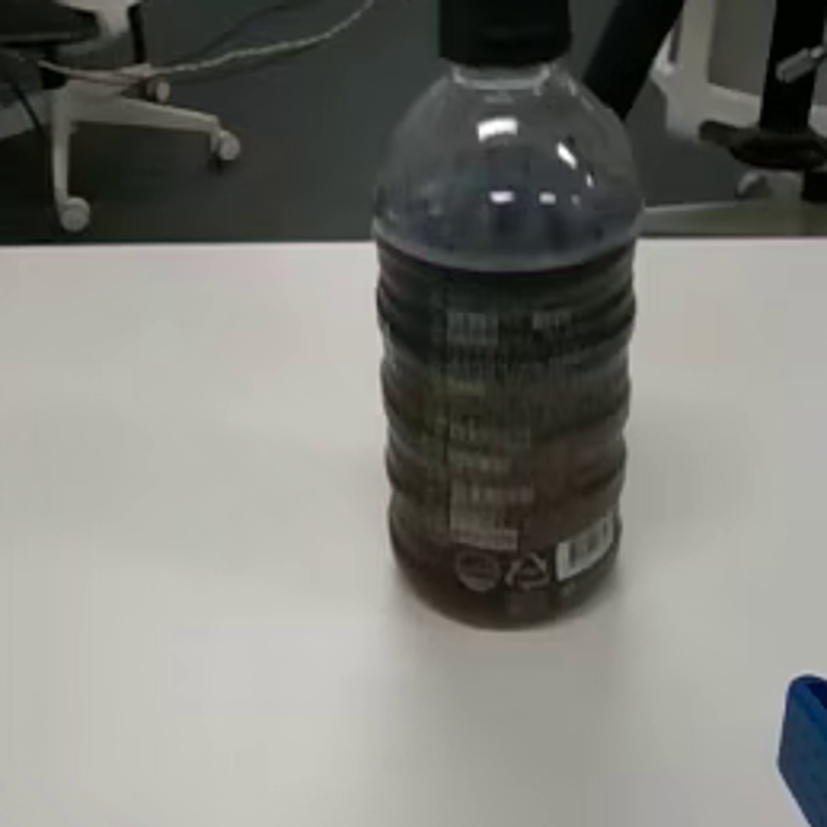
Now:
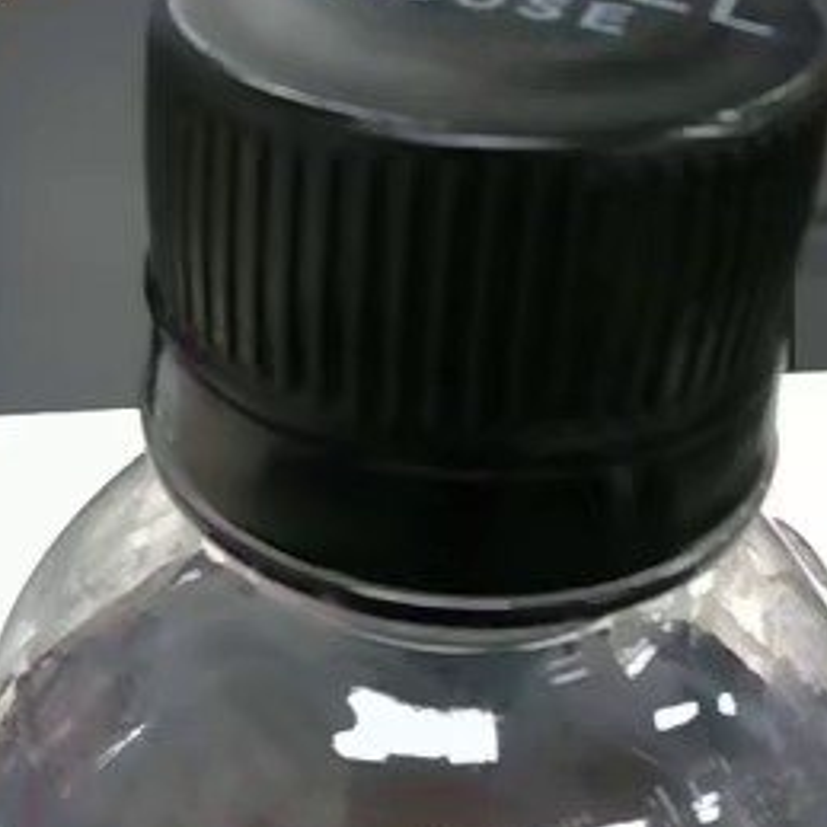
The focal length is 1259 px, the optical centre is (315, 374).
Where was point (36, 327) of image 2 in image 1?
hidden
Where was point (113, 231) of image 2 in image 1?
hidden
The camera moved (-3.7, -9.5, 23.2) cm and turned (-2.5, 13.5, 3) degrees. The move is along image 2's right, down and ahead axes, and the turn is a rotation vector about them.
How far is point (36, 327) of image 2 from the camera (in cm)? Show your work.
In image 1: hidden, so can't triangulate
Estimated depth ≈ 182.4 cm
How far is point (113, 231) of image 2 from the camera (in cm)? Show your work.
In image 1: hidden, so can't triangulate
Estimated depth ≈ 205.6 cm
